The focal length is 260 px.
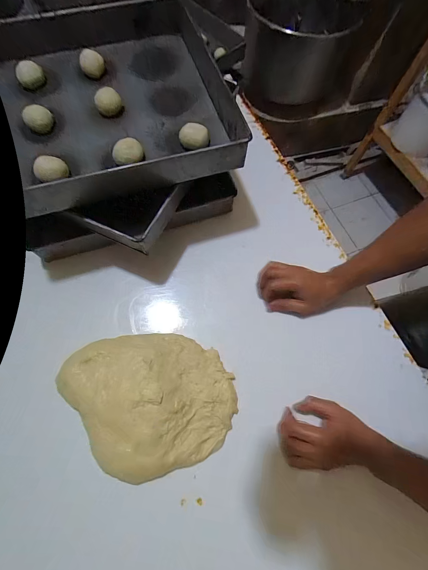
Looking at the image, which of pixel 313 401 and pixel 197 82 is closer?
pixel 313 401

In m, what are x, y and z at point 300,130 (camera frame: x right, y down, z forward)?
(0.473, -0.847, 1.434)

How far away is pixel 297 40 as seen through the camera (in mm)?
1053

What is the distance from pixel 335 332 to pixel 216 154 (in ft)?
1.44

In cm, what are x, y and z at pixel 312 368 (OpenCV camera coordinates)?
(22.1, 18.7, 58.7)

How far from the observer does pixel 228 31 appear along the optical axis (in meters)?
0.94

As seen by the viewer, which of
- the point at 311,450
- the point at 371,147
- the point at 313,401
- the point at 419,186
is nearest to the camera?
the point at 311,450

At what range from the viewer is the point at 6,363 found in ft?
1.73

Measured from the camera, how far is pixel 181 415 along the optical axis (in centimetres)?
40.4

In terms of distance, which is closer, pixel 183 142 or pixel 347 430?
pixel 347 430

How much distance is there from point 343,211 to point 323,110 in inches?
22.60

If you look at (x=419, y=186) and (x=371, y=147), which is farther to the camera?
(x=371, y=147)

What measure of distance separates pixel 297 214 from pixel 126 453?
65.7 cm

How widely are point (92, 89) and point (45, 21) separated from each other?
6.37 inches

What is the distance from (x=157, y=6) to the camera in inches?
21.11

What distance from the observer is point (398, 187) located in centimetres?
165.9

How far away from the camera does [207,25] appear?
0.95 m

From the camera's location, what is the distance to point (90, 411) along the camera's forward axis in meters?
0.40

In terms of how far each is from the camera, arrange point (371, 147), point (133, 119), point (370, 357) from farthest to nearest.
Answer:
1. point (371, 147)
2. point (370, 357)
3. point (133, 119)

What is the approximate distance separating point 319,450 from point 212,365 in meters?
0.20

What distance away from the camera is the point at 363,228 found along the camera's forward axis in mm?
1525

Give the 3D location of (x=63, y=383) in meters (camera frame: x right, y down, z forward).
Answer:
(-0.236, 0.155, 0.411)

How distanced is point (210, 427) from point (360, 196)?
170.3 cm
